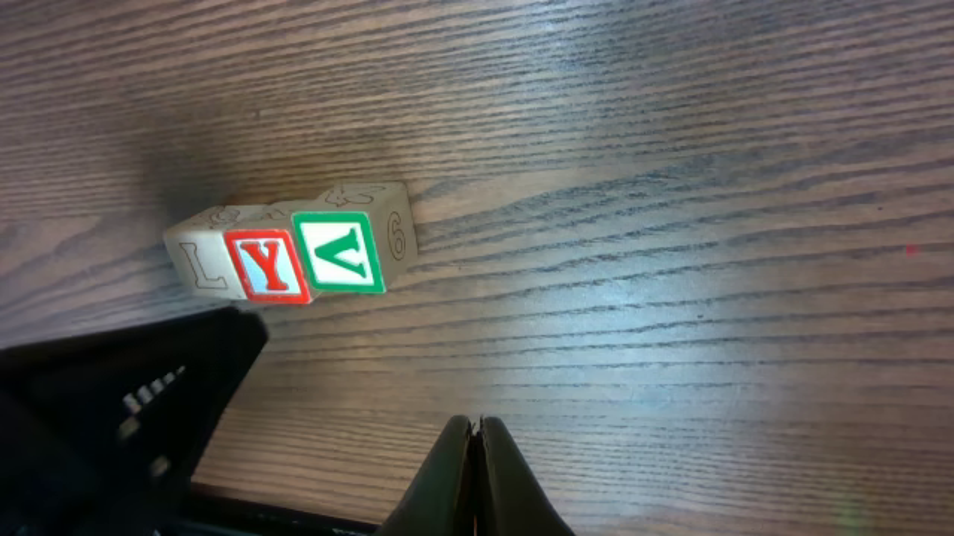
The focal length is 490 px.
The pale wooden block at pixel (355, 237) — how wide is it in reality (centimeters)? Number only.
4.0
